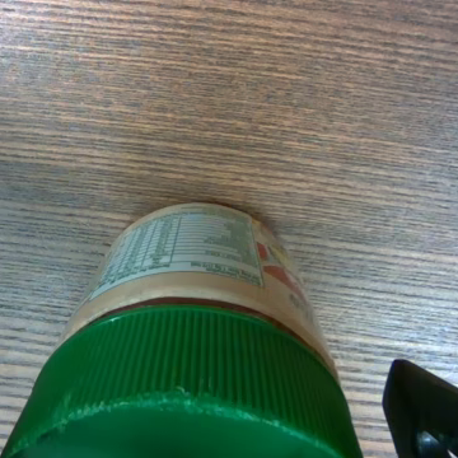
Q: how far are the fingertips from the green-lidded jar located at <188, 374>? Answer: roughly 3.3 cm
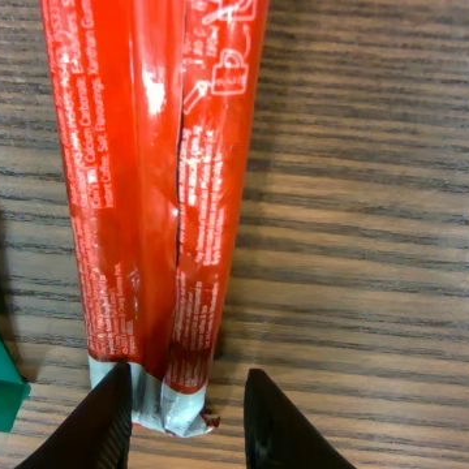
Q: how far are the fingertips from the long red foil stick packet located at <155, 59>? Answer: roughly 6.9 cm
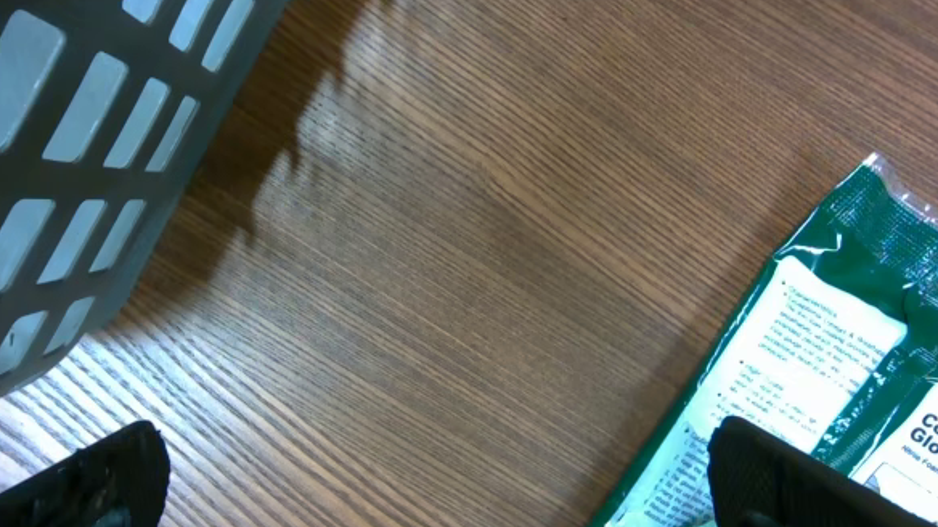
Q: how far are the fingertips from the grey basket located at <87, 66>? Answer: roughly 12.1 cm
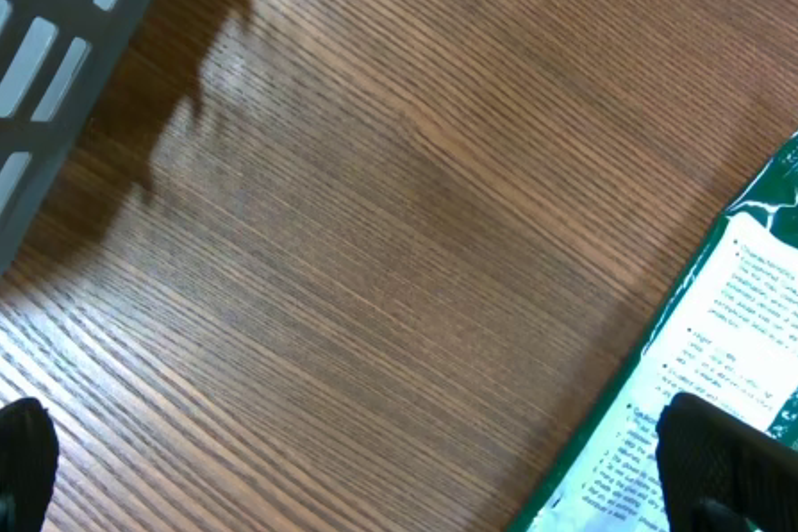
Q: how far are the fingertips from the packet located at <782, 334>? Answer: roughly 17.6 cm
